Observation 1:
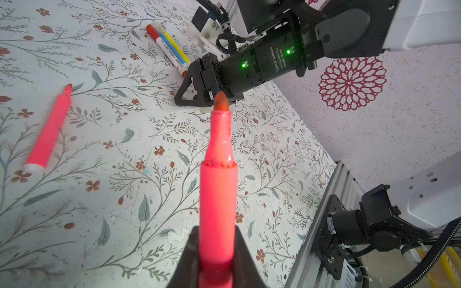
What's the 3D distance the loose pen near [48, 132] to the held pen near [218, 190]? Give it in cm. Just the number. 23.3
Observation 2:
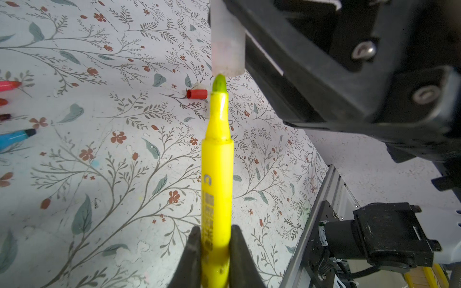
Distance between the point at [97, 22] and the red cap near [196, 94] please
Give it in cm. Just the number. 18.1
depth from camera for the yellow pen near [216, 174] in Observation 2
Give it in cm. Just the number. 6.9
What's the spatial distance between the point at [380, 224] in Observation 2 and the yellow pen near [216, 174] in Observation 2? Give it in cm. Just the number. 34.0
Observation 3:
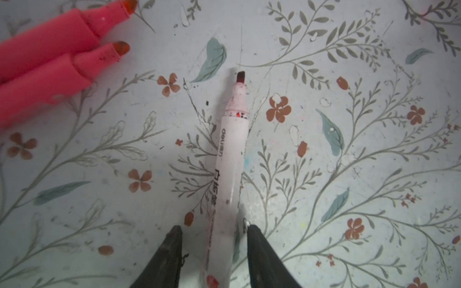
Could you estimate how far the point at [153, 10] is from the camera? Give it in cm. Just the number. 9.1
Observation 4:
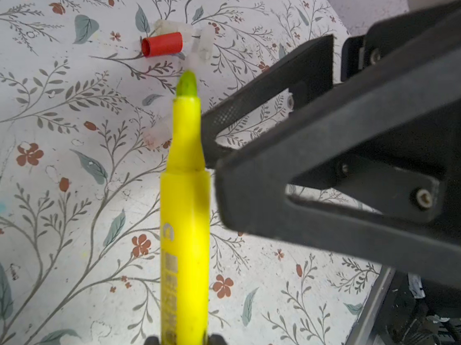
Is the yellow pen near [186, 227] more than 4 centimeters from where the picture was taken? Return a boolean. true
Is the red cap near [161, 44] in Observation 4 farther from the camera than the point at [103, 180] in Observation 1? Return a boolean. true
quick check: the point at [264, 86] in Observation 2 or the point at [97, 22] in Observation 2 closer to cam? point at [264, 86] in Observation 2
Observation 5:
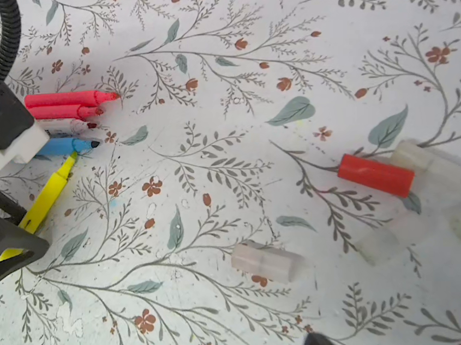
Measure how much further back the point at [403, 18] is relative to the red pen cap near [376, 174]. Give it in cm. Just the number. 4.9
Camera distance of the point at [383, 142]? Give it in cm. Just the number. 27.5
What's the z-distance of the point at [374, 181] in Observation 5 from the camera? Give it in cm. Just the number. 25.6
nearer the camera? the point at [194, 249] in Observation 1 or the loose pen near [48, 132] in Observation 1 point at [194, 249] in Observation 1
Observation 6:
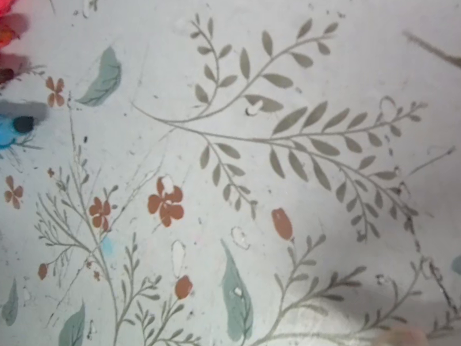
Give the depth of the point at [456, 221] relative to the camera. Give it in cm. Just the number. 8.6
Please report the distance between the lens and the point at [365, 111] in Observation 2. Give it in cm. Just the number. 6.6
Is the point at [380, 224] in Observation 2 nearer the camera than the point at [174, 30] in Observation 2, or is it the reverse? point at [380, 224] in Observation 2
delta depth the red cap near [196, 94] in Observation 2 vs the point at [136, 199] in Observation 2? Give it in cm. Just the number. 11.4
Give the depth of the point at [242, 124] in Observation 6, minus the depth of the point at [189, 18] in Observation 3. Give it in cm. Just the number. 3.1
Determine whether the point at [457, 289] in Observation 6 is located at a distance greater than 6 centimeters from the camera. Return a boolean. true
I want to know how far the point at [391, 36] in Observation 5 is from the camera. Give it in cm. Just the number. 30.0
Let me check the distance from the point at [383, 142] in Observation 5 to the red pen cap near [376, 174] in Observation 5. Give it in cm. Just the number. 3.1
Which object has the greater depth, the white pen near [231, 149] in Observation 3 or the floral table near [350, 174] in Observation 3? floral table
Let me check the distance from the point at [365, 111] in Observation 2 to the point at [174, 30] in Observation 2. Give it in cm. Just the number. 40.2
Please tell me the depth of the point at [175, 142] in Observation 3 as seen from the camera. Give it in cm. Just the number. 9.5
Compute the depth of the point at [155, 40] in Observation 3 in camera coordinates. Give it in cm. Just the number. 9.2
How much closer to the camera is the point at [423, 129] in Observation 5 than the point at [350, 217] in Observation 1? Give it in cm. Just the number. 7.0
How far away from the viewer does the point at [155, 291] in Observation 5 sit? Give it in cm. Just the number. 26.8
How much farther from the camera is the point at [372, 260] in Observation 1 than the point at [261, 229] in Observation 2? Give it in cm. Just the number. 14.0
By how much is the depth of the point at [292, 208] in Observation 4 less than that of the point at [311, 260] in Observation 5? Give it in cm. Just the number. 19.0
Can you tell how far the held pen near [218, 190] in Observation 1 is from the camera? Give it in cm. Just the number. 6.4
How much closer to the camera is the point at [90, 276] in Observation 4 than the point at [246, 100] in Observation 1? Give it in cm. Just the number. 29.9
